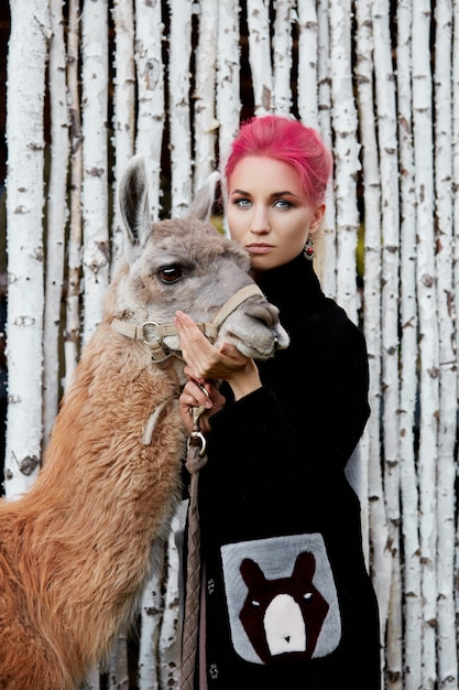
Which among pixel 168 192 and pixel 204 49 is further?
pixel 168 192

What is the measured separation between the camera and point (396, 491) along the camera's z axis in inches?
146

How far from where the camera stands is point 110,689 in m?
3.28

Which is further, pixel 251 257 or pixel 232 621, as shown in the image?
pixel 251 257

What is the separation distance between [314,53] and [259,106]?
428 mm

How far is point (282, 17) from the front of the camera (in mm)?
3520

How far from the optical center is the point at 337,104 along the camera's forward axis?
142 inches

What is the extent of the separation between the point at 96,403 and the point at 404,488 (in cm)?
218

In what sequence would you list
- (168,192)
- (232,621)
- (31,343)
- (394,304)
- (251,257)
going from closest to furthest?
(232,621), (251,257), (31,343), (394,304), (168,192)

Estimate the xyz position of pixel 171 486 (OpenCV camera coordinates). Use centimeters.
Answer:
(-16, 39, 200)

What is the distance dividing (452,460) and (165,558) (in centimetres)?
162

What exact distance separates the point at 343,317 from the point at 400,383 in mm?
1888

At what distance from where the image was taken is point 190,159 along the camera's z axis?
3.42 metres

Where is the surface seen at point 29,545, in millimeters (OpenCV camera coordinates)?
(-557, 556, 2035)

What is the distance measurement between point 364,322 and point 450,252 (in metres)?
0.63

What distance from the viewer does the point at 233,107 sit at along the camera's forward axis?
3.45m

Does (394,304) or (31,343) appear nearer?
(31,343)

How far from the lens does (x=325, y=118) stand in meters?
3.64

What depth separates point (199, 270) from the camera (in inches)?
83.2

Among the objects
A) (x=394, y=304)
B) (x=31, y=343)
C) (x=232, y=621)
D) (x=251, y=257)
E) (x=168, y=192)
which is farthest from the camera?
(x=168, y=192)

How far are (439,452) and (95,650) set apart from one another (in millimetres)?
2448

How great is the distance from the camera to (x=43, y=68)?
123 inches

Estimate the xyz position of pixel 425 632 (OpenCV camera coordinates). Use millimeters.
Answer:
(1011, 1480, 3777)
